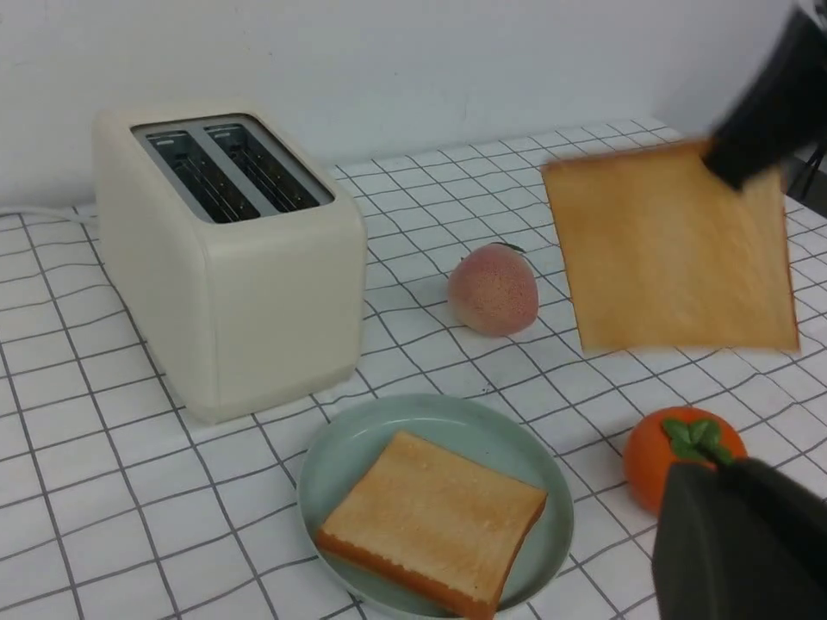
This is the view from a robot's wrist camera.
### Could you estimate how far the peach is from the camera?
640 millimetres

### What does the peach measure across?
75 millimetres

